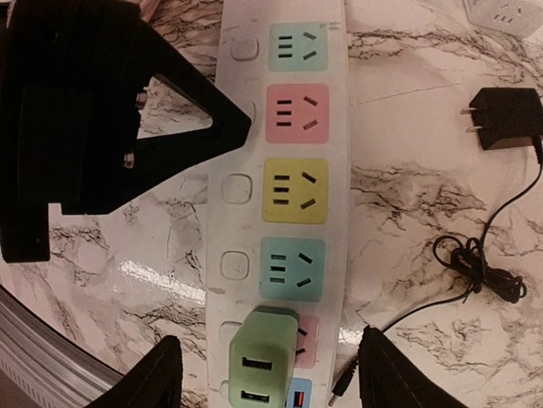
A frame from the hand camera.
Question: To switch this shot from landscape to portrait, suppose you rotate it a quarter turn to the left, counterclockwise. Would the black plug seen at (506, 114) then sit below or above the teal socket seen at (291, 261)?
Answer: above

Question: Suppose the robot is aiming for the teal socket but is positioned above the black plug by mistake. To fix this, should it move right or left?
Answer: left

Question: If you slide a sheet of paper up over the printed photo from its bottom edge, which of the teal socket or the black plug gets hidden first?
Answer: the teal socket

